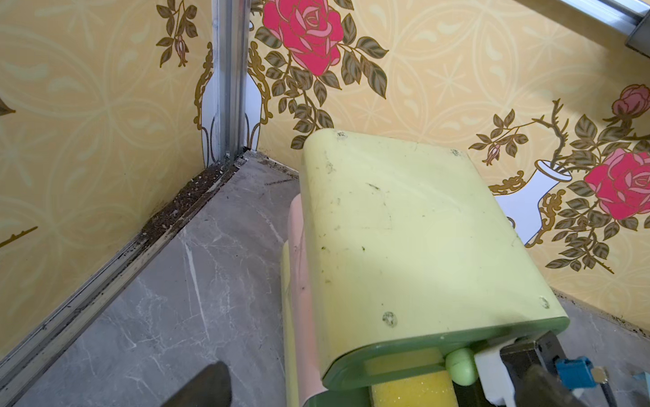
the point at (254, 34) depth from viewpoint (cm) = 49.7
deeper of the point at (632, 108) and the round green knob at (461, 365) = point at (632, 108)
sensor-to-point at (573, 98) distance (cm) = 38.1
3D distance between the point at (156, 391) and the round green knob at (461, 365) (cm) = 30.1
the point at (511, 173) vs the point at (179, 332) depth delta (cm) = 10.1
